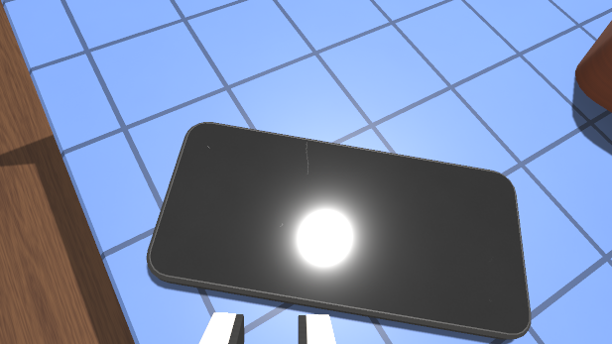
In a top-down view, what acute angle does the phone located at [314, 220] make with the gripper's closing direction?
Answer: 8°
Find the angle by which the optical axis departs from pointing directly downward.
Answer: 28°
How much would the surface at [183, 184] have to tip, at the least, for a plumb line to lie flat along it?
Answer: 90°
